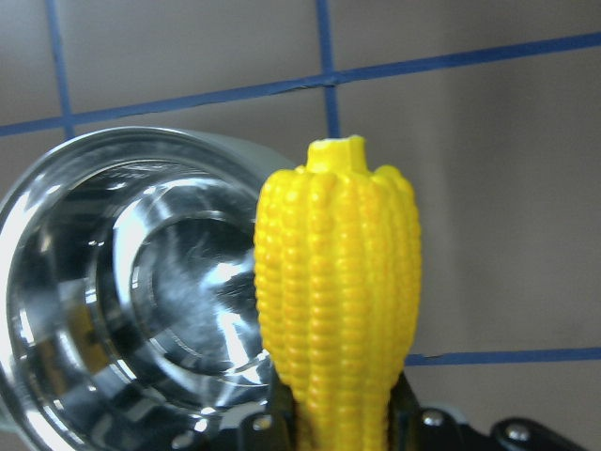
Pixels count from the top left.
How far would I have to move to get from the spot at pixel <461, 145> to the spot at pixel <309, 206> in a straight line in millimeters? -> 263
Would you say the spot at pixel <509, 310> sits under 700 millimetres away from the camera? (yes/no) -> yes
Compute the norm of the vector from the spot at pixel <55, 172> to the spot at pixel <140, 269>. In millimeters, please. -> 116
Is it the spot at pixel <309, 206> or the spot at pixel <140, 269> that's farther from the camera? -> spot at pixel <140, 269>
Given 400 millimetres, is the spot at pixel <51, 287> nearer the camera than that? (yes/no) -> yes
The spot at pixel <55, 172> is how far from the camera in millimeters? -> 268
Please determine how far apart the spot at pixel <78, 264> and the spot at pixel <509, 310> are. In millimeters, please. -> 337
